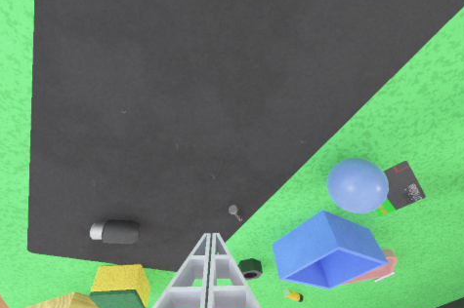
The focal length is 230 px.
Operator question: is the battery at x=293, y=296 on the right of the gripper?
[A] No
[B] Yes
B
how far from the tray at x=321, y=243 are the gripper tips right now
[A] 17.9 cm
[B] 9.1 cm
A
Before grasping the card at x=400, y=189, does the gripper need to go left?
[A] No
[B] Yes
A
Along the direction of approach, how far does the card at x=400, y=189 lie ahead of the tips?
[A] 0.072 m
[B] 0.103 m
B
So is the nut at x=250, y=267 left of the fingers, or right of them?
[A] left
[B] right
B
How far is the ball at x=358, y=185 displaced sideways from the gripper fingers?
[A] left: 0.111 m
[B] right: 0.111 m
B
